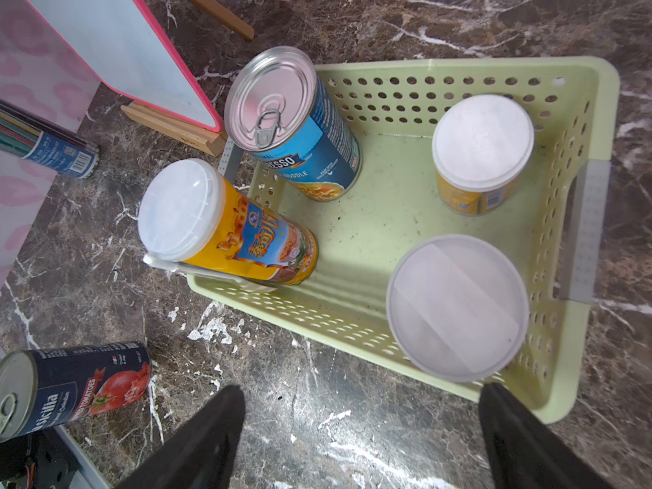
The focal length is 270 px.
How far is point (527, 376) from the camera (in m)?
0.180
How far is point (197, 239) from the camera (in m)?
0.169
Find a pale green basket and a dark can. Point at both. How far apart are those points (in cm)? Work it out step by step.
Pale green basket: pixel (392, 97), depth ≈ 25.0 cm
Dark can: pixel (52, 386), depth ≈ 26.2 cm
Offset across the image ≈ 41.0 cm
Depth offset = 26.2 - 25.0 = 1.2 cm
Straight-line distance = √(offset across the image² + depth offset²) = √(41.0² + 1.2²) = 41.0 cm
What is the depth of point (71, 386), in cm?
27.4
